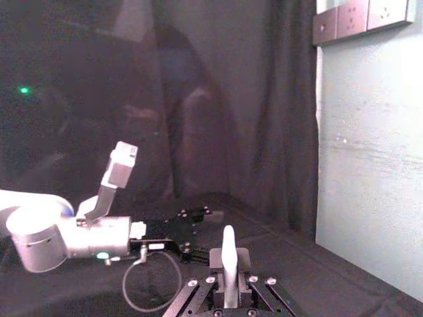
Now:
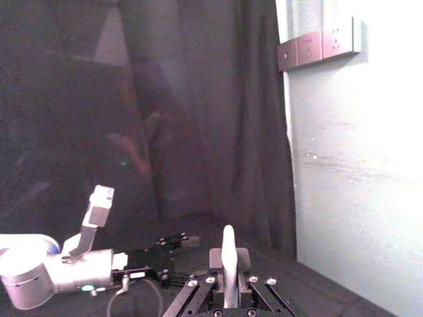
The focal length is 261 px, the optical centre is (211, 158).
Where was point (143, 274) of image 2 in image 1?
[162, 246]
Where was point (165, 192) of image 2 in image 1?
[182, 168]
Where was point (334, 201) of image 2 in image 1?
[363, 189]
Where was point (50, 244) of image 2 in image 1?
[64, 206]
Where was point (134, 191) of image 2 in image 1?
[151, 165]
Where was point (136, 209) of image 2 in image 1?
[152, 183]
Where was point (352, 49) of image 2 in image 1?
[405, 18]
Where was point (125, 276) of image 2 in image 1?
[144, 246]
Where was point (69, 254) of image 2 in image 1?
[84, 217]
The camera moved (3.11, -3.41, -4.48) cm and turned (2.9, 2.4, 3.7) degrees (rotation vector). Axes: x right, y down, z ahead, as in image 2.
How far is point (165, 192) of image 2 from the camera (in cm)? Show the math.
In image 1: (182, 168)
Lens distortion: small
Without the rotation = (182, 168) rotated by (-2.9, -2.4, -3.7) degrees = (172, 184)
Shift in y = 184 - 192 = -8 px, too small to triangulate
Estimated depth ≈ 91.3 cm
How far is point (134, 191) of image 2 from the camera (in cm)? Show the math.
In image 1: (151, 165)
Lens distortion: small
Without the rotation = (151, 165) rotated by (-2.9, -2.4, -3.7) degrees = (140, 183)
Shift in y = 183 - 191 = -8 px, too small to triangulate
Estimated depth ≈ 87.2 cm
